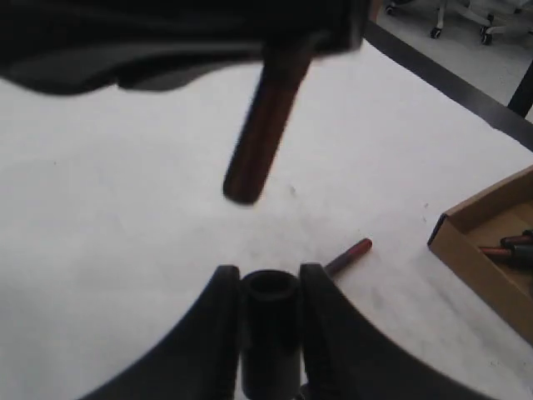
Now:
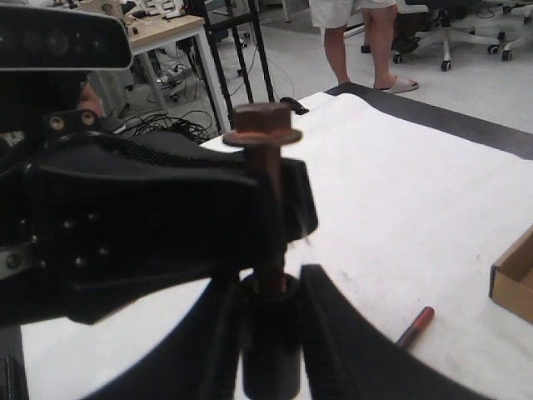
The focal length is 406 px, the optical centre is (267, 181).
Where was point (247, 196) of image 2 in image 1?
moved
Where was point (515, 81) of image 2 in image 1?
[490, 67]
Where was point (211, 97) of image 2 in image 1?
out of view
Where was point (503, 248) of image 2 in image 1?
[452, 203]
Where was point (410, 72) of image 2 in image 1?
[399, 28]
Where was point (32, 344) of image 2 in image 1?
out of view
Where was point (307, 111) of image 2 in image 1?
hidden
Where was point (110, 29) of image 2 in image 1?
out of view
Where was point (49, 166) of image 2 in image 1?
out of view
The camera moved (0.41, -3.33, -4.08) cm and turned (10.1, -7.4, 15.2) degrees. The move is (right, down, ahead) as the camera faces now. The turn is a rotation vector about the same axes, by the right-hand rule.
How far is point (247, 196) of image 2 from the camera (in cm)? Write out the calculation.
In image 1: it moved, so can't triangulate
Estimated depth ≈ 9.8 cm
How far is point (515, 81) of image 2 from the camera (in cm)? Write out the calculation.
In image 1: (490, 67)
Lens distortion: small
Corrected for the turn = (490, 67) rotated by (-10.1, 7.4, -15.2) degrees = (520, 73)
Shift in y = 73 - 81 = -8 px, too small to triangulate
Estimated depth ≈ 231.1 cm
